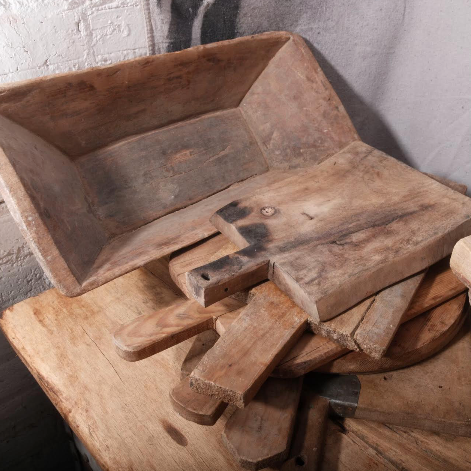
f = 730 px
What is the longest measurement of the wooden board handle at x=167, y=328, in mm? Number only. 140
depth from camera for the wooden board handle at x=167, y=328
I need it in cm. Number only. 76.6
